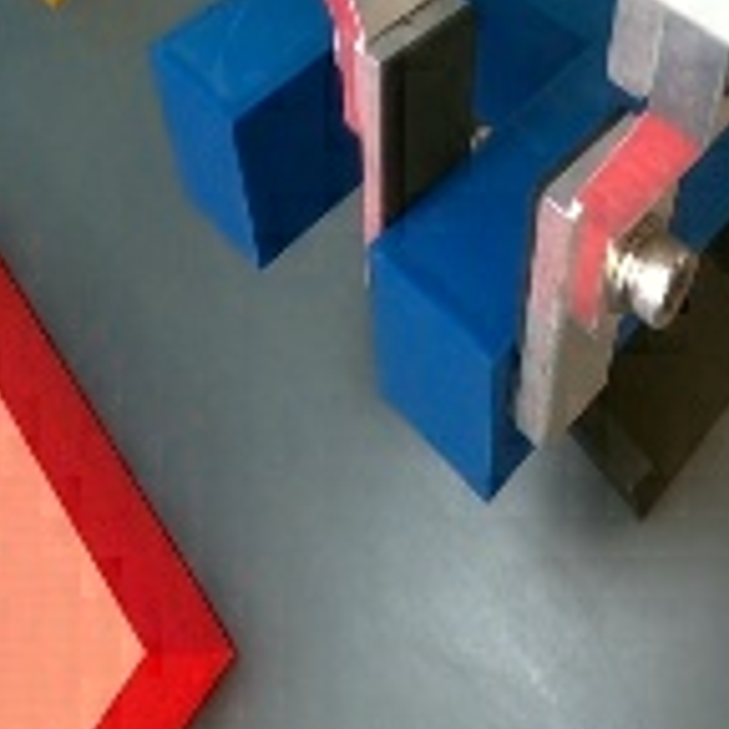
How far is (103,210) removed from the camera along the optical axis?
0.33 meters

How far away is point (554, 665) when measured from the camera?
233mm

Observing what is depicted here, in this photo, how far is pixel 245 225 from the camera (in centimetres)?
19.9

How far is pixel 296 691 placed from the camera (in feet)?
0.86

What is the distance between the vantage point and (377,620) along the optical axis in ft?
0.84

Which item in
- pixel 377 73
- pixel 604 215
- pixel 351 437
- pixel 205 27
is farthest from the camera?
pixel 351 437

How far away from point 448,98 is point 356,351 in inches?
5.02

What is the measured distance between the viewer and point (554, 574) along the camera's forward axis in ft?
0.78

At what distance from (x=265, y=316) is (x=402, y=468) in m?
0.07

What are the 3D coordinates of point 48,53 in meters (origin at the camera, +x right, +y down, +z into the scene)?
(-0.134, -0.098, 0.360)

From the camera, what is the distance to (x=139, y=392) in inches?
12.17

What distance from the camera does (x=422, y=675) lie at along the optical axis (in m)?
0.25

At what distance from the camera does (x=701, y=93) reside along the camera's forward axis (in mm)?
109

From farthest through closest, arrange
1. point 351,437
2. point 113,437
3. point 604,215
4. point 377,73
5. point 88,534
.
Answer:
point 113,437 → point 351,437 → point 88,534 → point 377,73 → point 604,215

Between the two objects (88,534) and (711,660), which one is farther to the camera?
(88,534)

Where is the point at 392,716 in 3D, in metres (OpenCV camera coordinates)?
(0.009, 0.085, 0.248)

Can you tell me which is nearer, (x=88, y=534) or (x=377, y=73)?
(x=377, y=73)

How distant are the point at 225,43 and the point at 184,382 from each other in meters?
0.13

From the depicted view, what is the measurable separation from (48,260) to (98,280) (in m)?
0.03

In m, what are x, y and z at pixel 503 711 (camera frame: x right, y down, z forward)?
(0.043, 0.080, 0.235)

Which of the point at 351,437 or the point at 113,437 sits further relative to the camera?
the point at 113,437

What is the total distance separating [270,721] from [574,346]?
0.17m

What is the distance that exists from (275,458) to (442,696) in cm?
8.6
